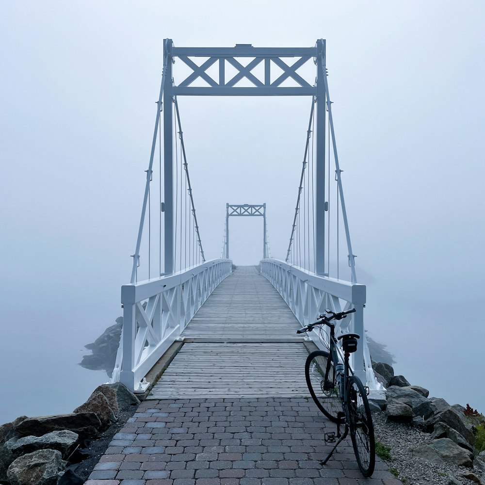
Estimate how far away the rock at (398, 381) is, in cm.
653.5
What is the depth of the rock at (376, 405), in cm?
402.0
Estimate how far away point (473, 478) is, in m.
2.826
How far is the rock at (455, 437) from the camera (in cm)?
351.6
